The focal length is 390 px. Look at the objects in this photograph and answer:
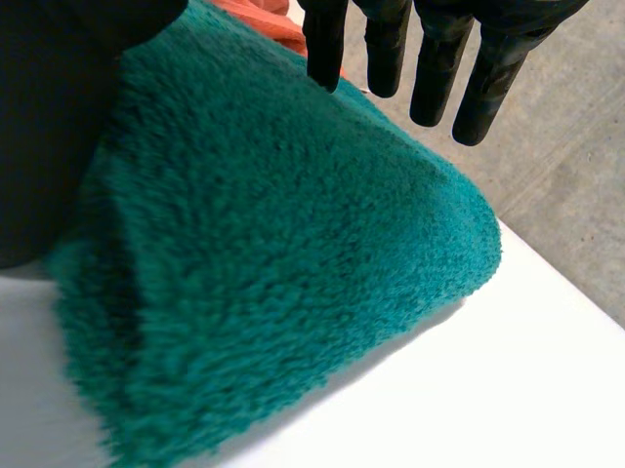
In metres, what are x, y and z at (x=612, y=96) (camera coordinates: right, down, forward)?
(0.430, -0.191, 0.539)

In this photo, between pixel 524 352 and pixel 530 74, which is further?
pixel 530 74

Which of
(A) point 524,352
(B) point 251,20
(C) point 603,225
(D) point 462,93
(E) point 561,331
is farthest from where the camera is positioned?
(D) point 462,93

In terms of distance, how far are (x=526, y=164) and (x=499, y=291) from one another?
1.342 ft

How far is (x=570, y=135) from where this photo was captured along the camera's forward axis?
0.569 m

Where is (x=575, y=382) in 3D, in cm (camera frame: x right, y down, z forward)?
(16.1, 9.2, 23.1)

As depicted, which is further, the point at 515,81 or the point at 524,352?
the point at 515,81

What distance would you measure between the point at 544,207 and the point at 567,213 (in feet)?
0.105

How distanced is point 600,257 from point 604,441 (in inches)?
17.69

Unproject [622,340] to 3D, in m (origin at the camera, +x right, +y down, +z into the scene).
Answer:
(0.359, 0.126, 0.436)

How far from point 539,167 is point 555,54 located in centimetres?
17.3

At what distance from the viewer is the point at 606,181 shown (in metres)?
0.542

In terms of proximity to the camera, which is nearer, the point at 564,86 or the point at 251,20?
the point at 251,20

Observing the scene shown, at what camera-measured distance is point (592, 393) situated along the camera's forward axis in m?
0.234

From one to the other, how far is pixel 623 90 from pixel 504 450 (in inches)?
23.83

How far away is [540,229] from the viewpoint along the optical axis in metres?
0.593

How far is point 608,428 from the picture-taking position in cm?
20.7

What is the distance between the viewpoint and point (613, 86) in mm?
538

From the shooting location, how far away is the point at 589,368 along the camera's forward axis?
0.269 meters

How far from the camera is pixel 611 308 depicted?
53.6 centimetres

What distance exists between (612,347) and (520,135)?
362mm

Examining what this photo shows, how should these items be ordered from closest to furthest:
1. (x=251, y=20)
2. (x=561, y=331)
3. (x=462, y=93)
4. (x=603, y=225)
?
1. (x=561, y=331)
2. (x=251, y=20)
3. (x=603, y=225)
4. (x=462, y=93)

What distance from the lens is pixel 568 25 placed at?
0.572 meters
